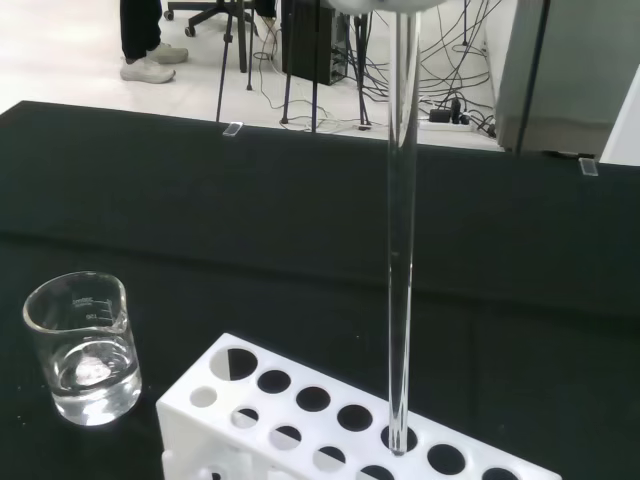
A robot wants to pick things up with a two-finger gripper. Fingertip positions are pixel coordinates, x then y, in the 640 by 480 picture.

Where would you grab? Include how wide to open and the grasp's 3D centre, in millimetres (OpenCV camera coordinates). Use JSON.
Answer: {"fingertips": [[15, 349], [144, 313]], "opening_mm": 89, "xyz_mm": [-176, 66, 451]}

